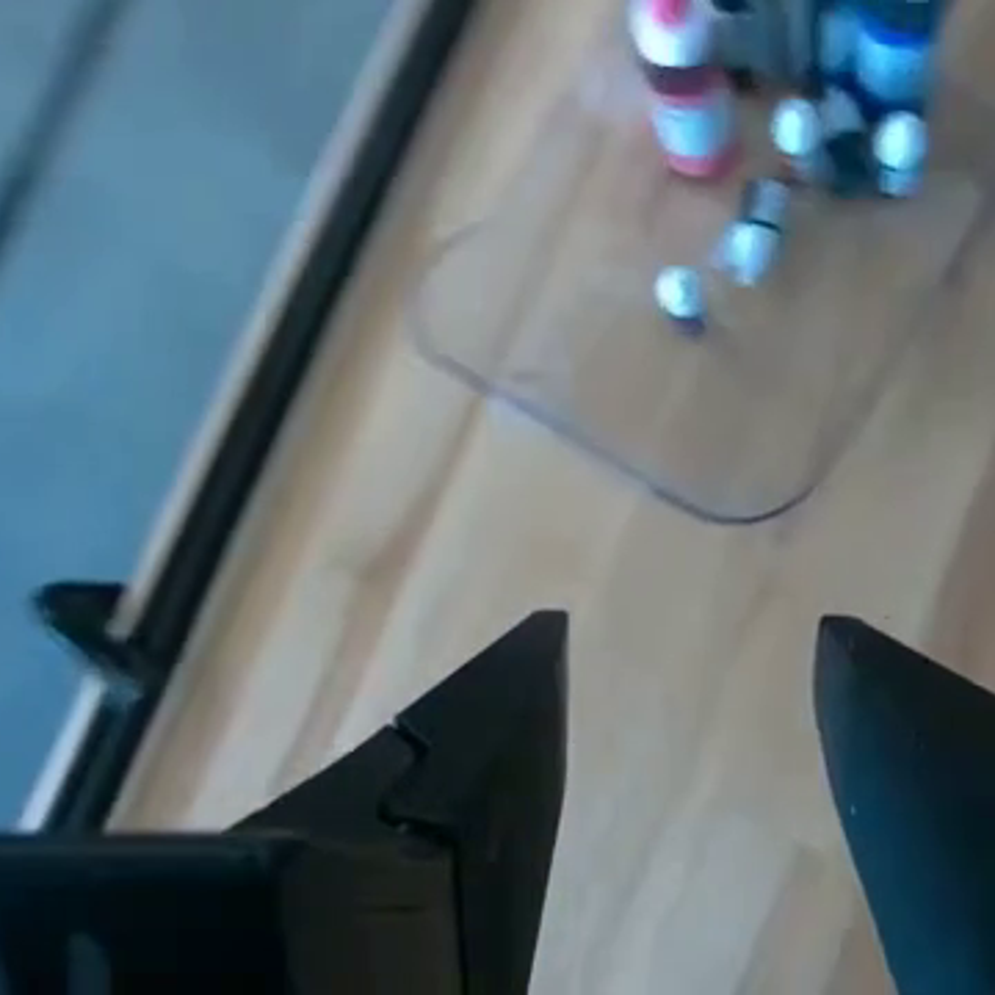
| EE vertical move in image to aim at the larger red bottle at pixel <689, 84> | up |
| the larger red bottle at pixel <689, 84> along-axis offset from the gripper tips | 29 centimeters |
